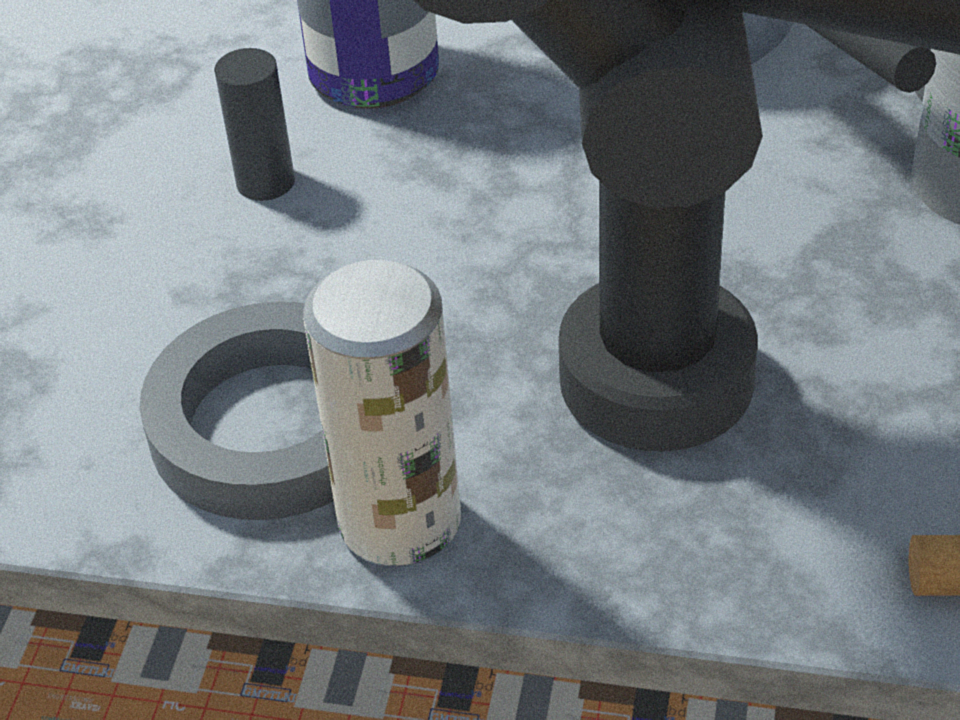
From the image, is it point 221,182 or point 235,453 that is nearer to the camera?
point 235,453

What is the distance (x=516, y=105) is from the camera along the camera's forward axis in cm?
97.1

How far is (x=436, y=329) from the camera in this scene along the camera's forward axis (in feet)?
2.198

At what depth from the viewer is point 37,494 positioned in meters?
0.791

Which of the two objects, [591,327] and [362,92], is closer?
[591,327]

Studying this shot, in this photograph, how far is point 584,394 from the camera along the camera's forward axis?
782 mm

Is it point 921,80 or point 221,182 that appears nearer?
point 921,80

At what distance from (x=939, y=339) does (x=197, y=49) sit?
17.94 inches

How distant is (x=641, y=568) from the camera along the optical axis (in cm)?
74.6

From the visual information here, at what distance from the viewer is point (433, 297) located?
674 mm

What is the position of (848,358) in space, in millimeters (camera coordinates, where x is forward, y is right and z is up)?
(825, 171, 1)

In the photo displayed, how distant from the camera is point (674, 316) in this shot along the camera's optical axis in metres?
0.752

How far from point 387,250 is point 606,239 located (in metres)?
0.182

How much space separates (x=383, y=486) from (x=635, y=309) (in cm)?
13.4

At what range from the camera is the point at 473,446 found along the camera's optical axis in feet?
2.619

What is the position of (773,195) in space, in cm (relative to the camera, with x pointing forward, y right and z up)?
(90.8, 15.0, 8.4)

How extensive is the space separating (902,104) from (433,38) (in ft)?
0.838
